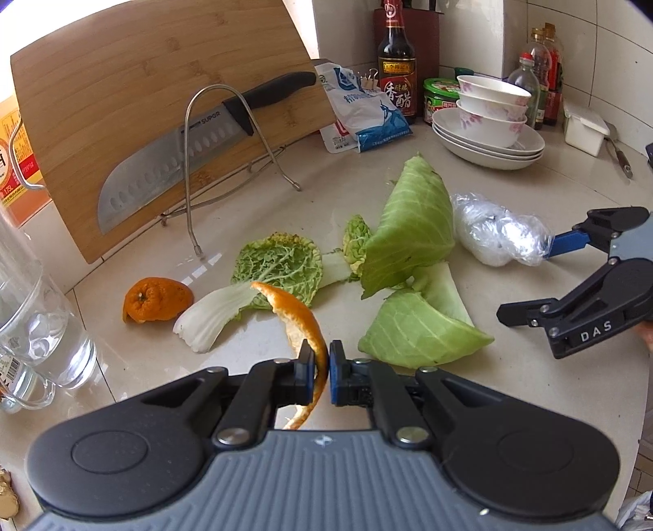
depth margin the cutting board at (143, 102) over the curled cabbage leaf at (425, 331) (cm): 5.3
3D distance between the large cabbage leaf at (412, 229) and the cutting board at (143, 102) (cm): 27.2
deeper of the knife at (184, 151) and the large cabbage leaf at (412, 229): knife
more remote of point (381, 90) and point (123, 365): point (381, 90)
distance the knife at (184, 151) to the curled cabbage leaf at (425, 331) (cm): 26.0
excess range of point (475, 88) relative to point (165, 74) (cm): 7.8
